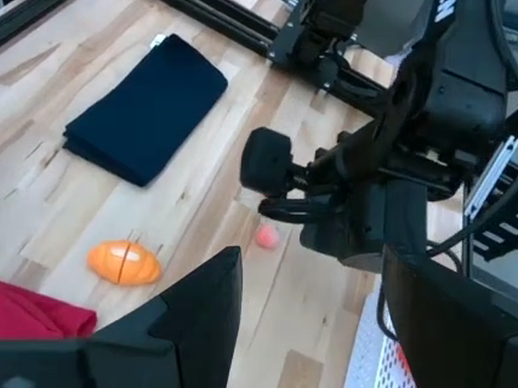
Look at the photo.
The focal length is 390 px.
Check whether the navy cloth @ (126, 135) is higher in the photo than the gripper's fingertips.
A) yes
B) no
A)
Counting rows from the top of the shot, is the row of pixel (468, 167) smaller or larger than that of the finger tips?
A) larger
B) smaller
B)
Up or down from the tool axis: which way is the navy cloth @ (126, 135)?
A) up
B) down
B)
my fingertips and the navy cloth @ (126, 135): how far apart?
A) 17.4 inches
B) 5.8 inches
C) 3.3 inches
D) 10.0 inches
A)
